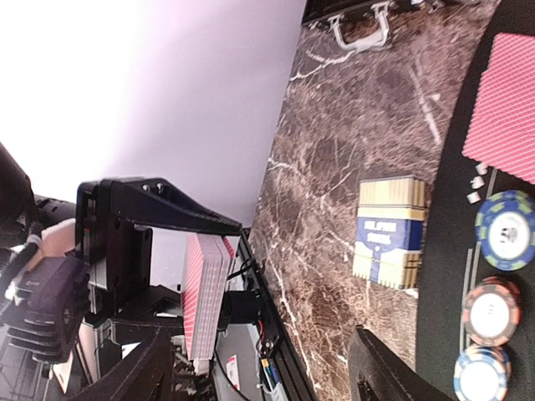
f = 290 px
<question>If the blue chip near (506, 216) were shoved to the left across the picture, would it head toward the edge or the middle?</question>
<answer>the middle</answer>
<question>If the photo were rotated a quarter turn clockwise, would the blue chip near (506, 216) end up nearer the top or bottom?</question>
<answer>bottom</answer>
